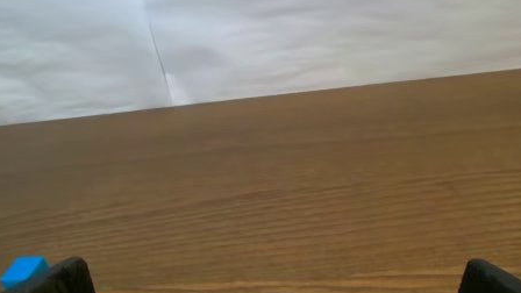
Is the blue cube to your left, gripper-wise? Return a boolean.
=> True
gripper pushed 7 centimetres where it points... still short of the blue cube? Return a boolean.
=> True
